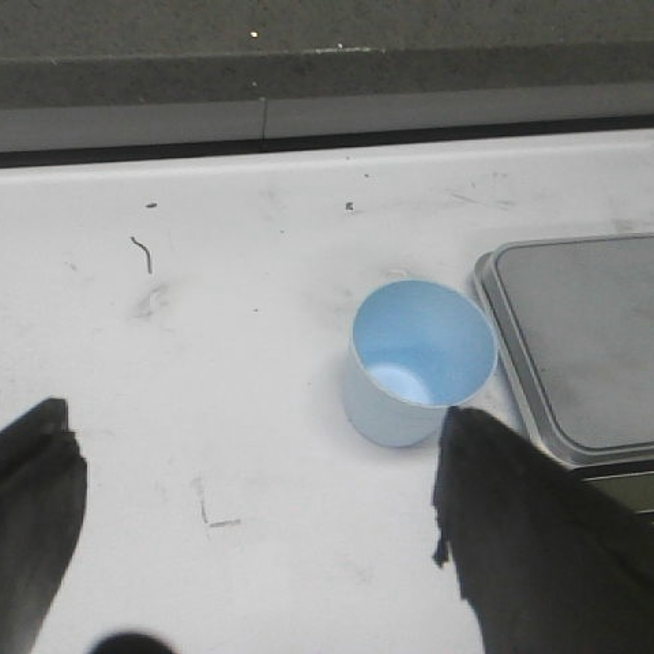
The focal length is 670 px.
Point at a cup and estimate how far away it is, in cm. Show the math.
Location: (424, 348)
Edge pixels: (349, 417), (467, 298)
Span in pixels = √((467 − 349)² + (417 − 298)²) = 168 px
Real span ≈ 9.6 cm
Depth = focal length × real span ÷ span in pixels = 670 × 9.6 ÷ 168 = 38.3 cm
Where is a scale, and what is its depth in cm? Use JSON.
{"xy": [600, 316], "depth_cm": 41.0}
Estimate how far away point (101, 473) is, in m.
0.375
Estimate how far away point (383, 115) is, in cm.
51.2
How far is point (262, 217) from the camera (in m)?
0.483
